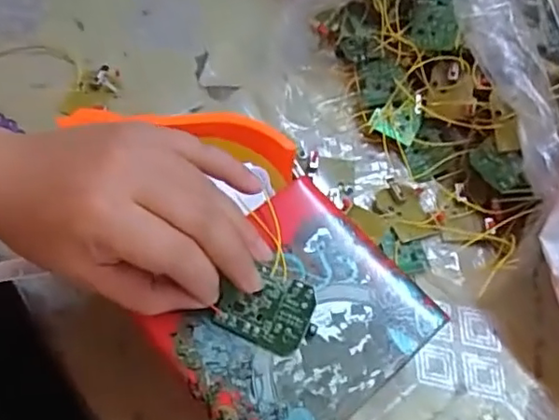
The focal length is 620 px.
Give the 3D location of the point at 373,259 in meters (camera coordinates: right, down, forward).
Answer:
(0.048, 0.025, 0.315)

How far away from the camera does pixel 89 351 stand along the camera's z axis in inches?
14.65

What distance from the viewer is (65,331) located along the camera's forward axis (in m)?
0.375

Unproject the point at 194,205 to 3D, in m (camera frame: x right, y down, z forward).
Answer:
(-0.037, -0.002, 0.268)

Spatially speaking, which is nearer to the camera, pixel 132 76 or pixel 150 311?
pixel 150 311

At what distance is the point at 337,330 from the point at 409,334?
0.114 ft

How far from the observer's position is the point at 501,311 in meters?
0.406

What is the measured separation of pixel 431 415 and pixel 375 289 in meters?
0.113

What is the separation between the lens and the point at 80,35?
486mm

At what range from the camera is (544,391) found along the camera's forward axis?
1.263 feet

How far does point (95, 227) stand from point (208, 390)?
9.1 centimetres

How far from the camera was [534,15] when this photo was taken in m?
0.415

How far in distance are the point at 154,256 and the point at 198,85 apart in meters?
0.241

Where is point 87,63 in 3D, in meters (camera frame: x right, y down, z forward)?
(-0.148, -0.113, 0.470)

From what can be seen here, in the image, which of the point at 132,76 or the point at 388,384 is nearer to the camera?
the point at 388,384

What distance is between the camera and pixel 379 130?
1.459 feet

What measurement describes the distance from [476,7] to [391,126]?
10.0 centimetres

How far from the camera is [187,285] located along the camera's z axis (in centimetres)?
26.9

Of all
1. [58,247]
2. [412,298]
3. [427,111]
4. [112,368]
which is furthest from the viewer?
[427,111]

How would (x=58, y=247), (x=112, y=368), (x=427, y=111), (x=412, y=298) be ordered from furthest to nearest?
(x=427, y=111) → (x=112, y=368) → (x=412, y=298) → (x=58, y=247)

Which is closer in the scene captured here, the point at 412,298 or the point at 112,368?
the point at 412,298

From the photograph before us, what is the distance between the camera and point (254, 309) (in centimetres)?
29.2

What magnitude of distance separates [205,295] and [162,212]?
0.147 feet
